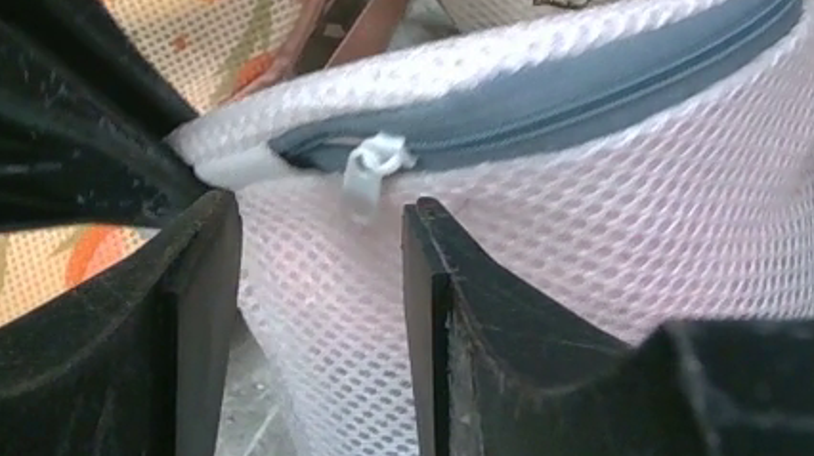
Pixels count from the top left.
Operator: Would the horizontal pixel coordinate of the centre be smaller than that of the grey-blue zipper seen at (558,88)?
Robot: yes
Operator: To push the laundry bag seen at (597,193) aside, should the gripper travel along the right or left part of the frame?
Robot: right
